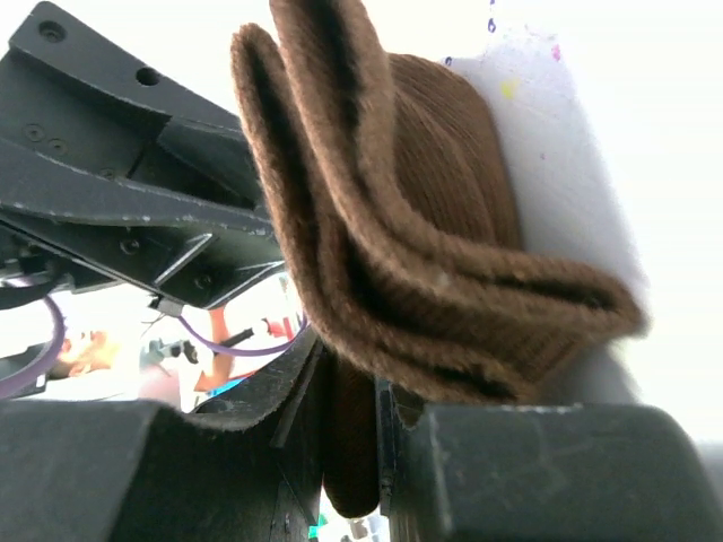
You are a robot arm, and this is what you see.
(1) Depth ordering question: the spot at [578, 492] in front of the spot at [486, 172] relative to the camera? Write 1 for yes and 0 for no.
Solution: 1
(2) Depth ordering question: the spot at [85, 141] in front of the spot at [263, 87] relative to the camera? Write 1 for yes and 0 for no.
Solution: 0
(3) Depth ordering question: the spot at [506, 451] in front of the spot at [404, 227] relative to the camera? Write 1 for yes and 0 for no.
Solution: 1
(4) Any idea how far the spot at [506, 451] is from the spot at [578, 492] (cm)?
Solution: Straight line: 0.5 cm.
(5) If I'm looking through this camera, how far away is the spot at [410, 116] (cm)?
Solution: Approximately 8.8 cm.
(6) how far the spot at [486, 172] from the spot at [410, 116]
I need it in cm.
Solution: ~1.8 cm
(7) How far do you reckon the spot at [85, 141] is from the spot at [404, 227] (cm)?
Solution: 14.6 cm or so.
